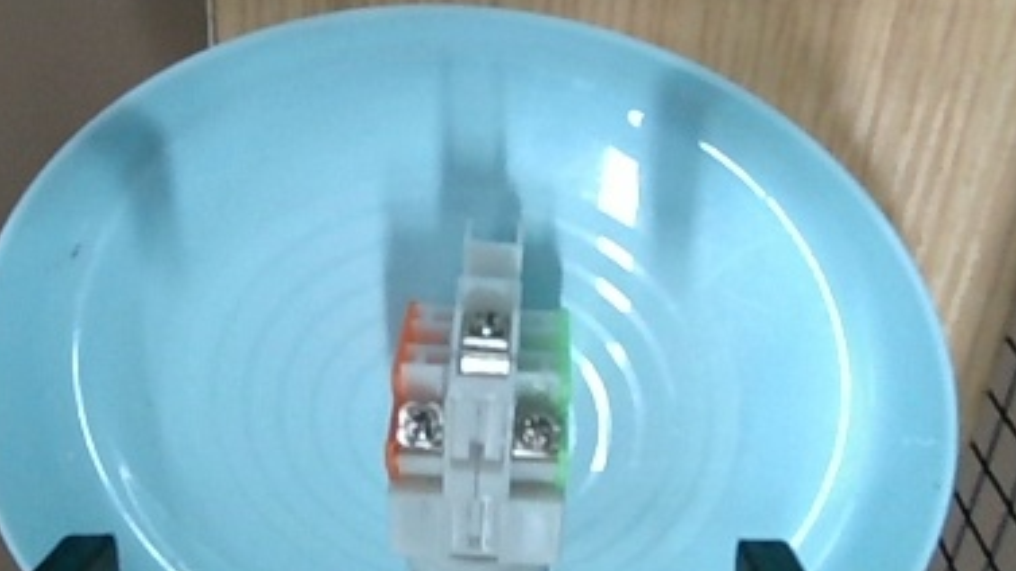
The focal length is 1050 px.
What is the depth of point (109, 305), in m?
0.20
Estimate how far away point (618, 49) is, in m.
0.16
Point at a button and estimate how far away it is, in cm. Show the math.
Position in the image: (481, 448)
Endpoints: (389, 445), (567, 445)
Apparent size = 567 - 389 = 178 px
Real size ≈ 2.9 cm
Distance = focal length · real size / apparent size = 1050 · 2.9 / 178 = 17.1 cm
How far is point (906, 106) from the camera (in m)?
0.18
